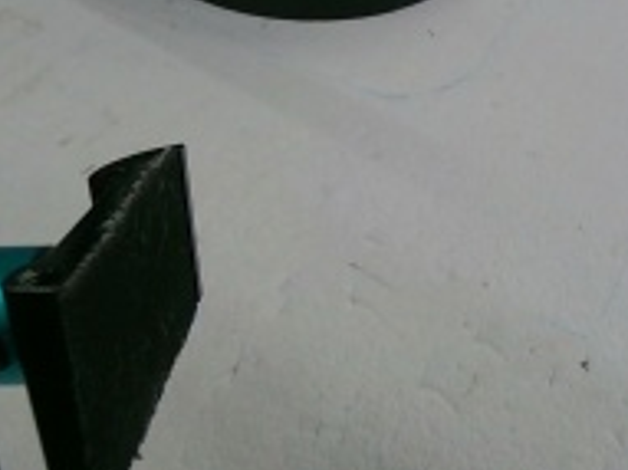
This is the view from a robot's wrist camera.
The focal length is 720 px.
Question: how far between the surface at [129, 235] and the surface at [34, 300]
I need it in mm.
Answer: About 18 mm, straight-line.

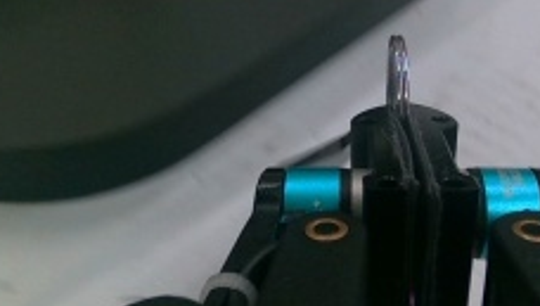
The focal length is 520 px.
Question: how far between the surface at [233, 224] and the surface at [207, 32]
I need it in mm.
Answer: About 99 mm, straight-line.

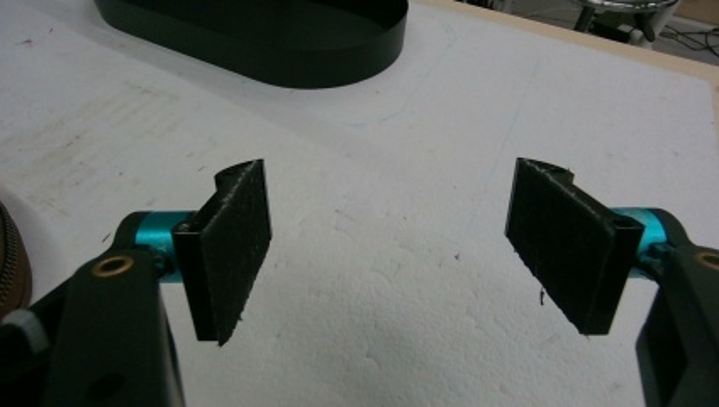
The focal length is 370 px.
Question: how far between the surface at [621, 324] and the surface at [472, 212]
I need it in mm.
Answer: About 81 mm, straight-line.

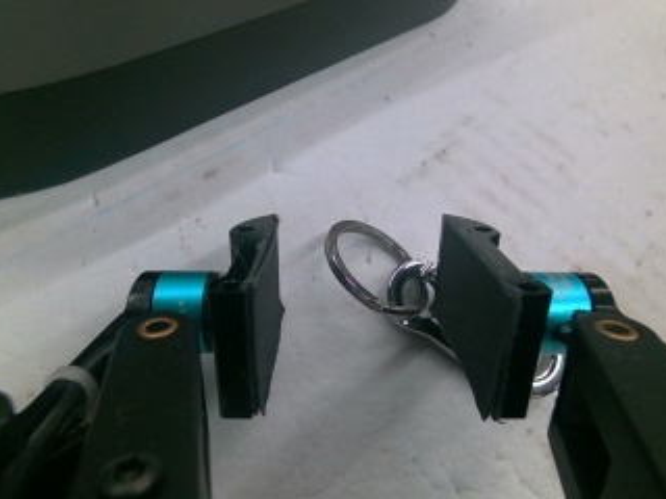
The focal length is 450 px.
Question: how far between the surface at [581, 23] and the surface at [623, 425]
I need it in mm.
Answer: About 234 mm, straight-line.

